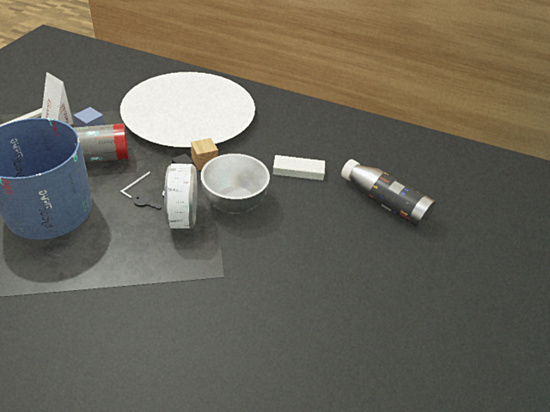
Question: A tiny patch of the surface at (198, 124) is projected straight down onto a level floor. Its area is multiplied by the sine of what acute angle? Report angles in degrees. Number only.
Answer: 90

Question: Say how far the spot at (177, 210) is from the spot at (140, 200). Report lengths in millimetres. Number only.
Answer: 107

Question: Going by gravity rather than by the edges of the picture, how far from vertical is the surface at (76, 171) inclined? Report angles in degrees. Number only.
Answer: 1

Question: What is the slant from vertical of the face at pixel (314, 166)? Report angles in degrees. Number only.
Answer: 89

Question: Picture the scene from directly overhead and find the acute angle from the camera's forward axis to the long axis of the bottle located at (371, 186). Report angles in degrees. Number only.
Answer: 52

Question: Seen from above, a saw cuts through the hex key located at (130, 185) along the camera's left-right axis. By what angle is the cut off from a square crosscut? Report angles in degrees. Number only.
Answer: 31

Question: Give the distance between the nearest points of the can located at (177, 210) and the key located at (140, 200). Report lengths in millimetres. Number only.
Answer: 15

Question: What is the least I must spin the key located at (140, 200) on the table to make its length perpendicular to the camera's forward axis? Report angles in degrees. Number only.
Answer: 34

